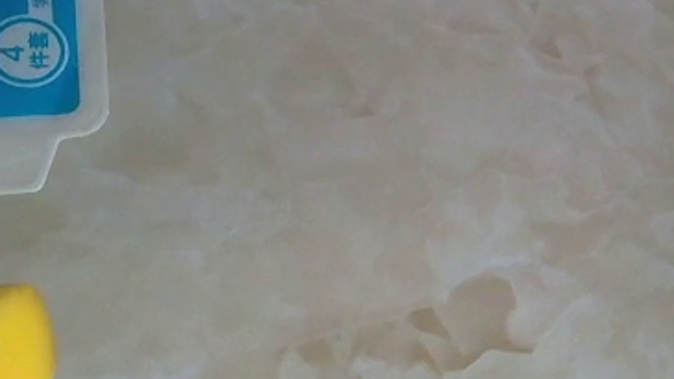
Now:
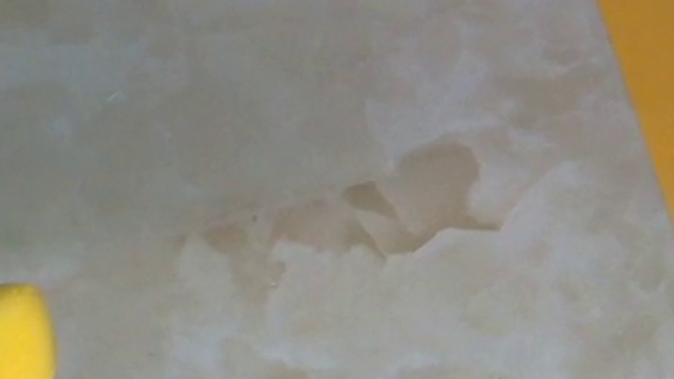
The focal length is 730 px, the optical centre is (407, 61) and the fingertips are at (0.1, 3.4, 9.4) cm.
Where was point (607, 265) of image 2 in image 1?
out of view
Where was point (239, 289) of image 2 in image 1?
out of view
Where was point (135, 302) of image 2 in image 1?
out of view
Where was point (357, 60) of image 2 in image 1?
[420, 205]
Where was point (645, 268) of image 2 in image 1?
out of view
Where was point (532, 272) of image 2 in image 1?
out of view
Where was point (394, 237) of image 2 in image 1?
[448, 356]
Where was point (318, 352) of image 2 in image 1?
out of view
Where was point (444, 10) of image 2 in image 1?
[487, 164]
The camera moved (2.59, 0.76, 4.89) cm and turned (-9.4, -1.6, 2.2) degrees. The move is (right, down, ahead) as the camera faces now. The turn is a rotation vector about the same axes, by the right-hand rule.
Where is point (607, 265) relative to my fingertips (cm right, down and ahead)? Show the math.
In image 1: out of view, so can't triangulate
Depth: about 21.5 cm
Right of the camera = (x - centre x) * depth / focal length = (607 - 407) * 21.5 / 730 = 5.9 cm
Down from the camera = (y - centre y) * depth / focal length = (265 - 61) * 21.5 / 730 = 6.0 cm
Offset = (right, down, depth) - fingertips = (5.9, 6.0, 21.5) - (0.1, 3.4, 9.4) = (5.8, 2.6, 12.1) cm
If I closed now, would that point be between the fingertips? no
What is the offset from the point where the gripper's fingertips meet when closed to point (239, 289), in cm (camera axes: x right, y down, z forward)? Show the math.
In image 1: out of view, so can't triangulate
Depth: about 17.4 cm
Right of the camera = (x - centre x) * depth / focal length = (239 - 407) * 17.4 / 730 = -4.0 cm
Down from the camera = (y - centre y) * depth / focal length = (289 - 61) * 17.4 / 730 = 5.4 cm
Offset = (right, down, depth) - fingertips = (-4.0, 5.4, 17.4) - (0.1, 3.4, 9.4) = (-4.1, 2.0, 8.0) cm
If I closed now, would that point be between the fingertips? no
